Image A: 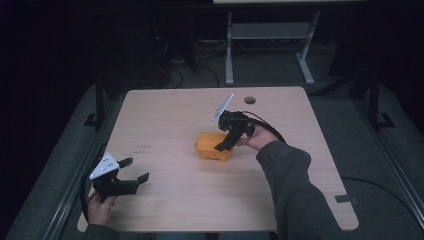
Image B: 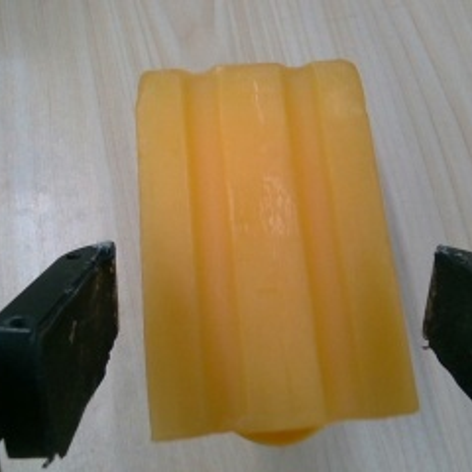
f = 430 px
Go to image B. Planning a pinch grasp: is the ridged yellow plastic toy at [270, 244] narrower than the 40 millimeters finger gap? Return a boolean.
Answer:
false
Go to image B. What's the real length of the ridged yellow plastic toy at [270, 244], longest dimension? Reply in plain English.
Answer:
Tip to tip, the ridged yellow plastic toy at [270, 244] measures about 120 millimeters.
